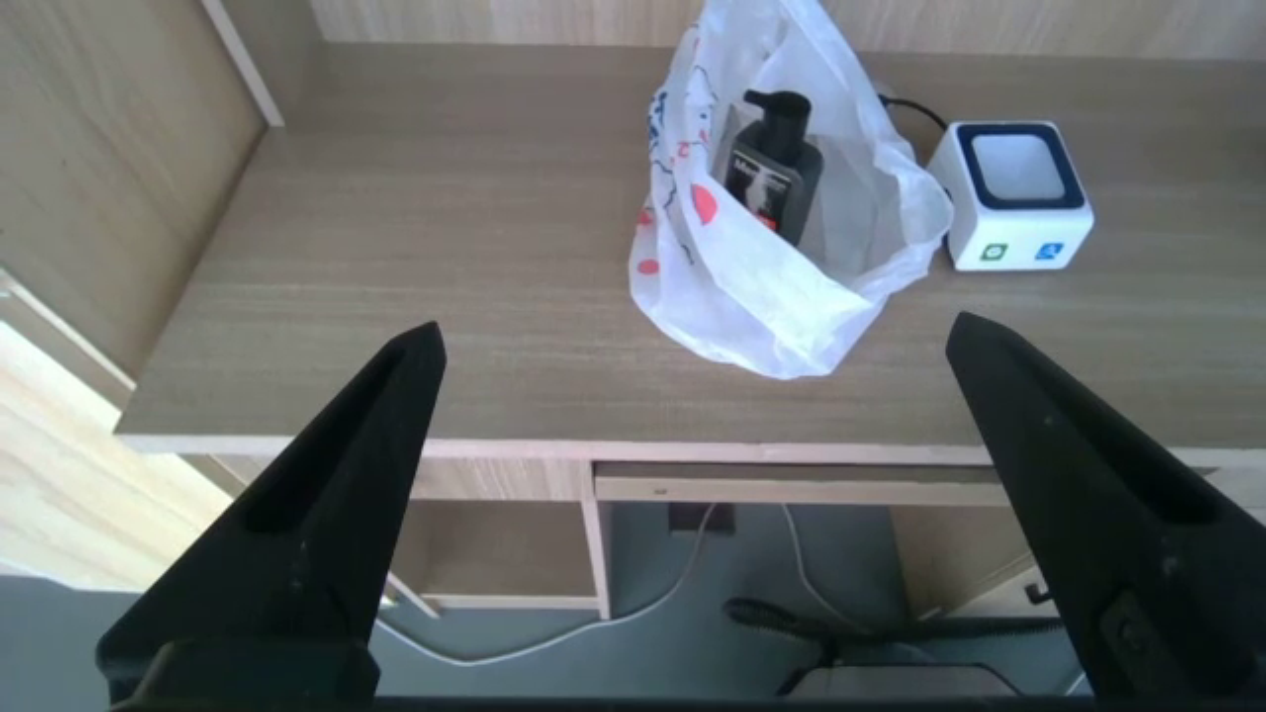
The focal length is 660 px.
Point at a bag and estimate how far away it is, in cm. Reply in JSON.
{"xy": [766, 305], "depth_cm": 41.1}
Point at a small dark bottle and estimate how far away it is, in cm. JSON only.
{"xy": [776, 161], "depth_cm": 44.0}
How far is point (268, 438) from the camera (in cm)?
42.7
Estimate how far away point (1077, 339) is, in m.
0.48
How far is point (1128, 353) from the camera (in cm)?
47.7
